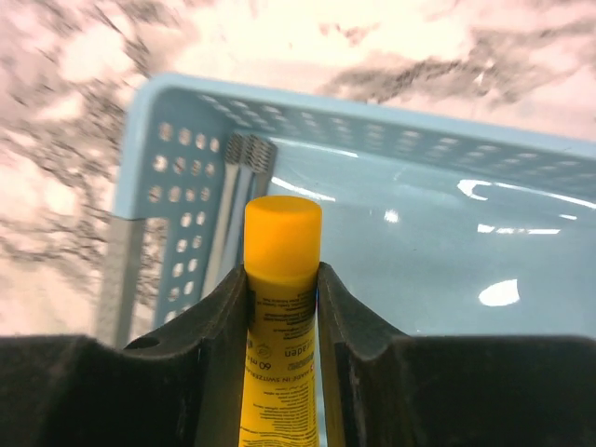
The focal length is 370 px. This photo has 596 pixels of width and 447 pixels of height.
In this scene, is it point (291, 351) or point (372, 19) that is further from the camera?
point (372, 19)

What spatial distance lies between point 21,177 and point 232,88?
219 mm

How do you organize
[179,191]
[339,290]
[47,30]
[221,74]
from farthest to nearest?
[47,30] > [221,74] > [179,191] > [339,290]

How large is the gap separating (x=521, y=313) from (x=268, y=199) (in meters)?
0.17

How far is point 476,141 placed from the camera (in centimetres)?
13.7

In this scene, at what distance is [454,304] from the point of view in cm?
21.6

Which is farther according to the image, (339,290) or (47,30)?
(47,30)

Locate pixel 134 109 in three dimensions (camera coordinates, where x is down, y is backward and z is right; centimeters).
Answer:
(-5.0, -15.6, -7.1)

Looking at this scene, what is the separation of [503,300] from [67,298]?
299 mm

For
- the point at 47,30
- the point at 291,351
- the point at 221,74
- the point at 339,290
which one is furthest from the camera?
the point at 47,30

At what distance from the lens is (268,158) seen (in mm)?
222

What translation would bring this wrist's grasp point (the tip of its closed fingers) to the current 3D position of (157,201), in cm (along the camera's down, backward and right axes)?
(-3.1, -2.7, -6.3)

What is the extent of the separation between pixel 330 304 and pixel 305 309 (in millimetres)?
37

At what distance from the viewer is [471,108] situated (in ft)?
0.68

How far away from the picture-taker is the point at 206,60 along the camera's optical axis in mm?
234

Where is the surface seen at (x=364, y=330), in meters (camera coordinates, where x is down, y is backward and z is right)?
(0.023, -0.081, 0.014)

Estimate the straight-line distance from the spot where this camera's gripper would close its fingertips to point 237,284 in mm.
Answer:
34

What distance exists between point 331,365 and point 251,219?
6.6cm

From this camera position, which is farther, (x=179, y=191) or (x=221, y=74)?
(x=221, y=74)

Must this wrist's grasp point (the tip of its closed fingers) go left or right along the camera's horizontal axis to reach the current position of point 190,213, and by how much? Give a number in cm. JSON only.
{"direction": "left", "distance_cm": 5.7}

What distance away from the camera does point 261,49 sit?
22.6 centimetres

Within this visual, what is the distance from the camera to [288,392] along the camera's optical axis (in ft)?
0.47

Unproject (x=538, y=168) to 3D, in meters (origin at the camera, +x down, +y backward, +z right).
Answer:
(-0.025, -0.158, 0.104)

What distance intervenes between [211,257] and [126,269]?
0.08 meters

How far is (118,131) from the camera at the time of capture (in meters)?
0.25

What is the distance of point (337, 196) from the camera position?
0.733 feet

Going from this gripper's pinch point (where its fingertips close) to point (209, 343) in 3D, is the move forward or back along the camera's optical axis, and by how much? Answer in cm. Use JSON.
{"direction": "back", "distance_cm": 7.5}
